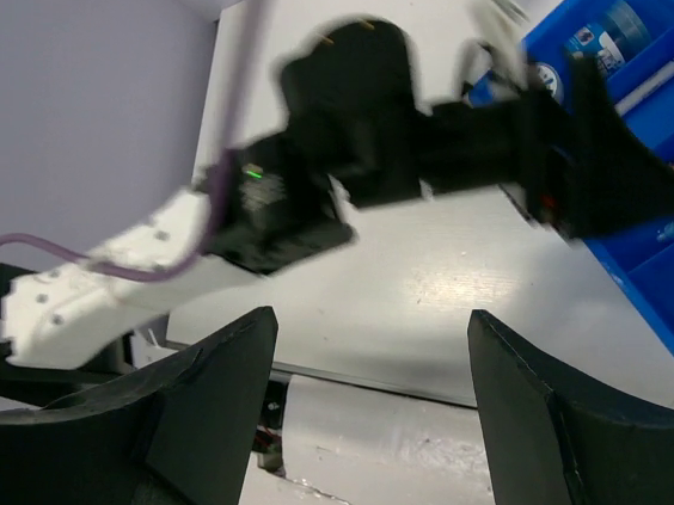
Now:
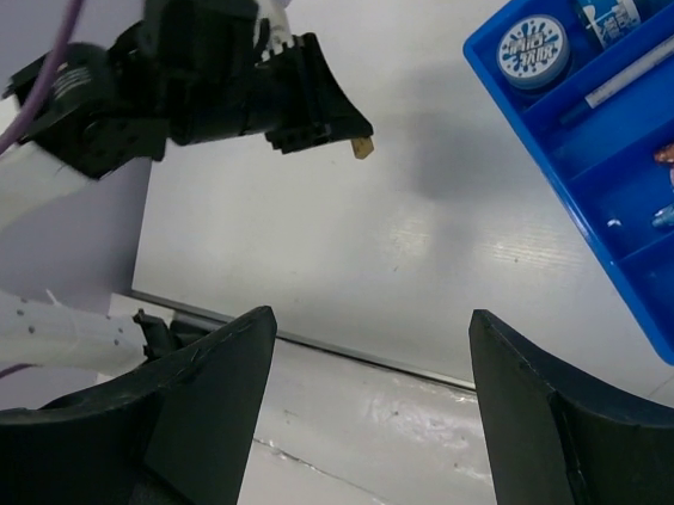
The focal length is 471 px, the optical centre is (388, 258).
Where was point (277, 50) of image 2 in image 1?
moved
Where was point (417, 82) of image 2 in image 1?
hidden
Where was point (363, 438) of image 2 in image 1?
[396, 469]
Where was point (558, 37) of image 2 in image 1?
[553, 80]
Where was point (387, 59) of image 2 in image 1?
hidden
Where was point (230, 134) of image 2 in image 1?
moved
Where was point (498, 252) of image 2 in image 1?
[513, 277]
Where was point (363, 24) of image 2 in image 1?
hidden
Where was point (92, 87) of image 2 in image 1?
moved
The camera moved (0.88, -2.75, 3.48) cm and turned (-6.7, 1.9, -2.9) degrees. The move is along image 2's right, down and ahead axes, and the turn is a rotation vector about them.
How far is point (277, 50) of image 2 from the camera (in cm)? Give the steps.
In image 1: it moved, so can't triangulate
Estimated depth ≈ 40.3 cm
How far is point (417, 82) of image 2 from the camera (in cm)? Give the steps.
In image 1: hidden, so can't triangulate
Estimated depth ≈ 57.8 cm
